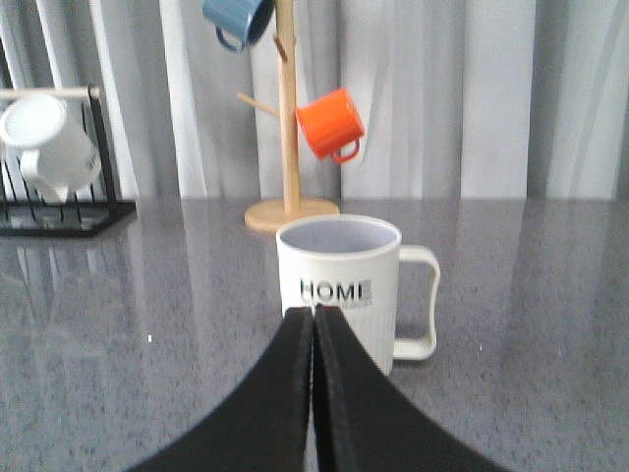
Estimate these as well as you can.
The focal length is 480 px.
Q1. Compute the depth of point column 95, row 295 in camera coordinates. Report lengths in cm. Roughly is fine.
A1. Roughly 47 cm.

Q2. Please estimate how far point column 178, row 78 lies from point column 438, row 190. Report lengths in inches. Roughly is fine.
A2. Roughly 17 in.

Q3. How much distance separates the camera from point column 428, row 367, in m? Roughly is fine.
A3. Roughly 0.34 m.

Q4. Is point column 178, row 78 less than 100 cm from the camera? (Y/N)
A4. Y.

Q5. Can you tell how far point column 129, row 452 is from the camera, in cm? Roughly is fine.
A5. Roughly 28 cm.

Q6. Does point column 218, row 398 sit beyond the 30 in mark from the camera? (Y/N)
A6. N.

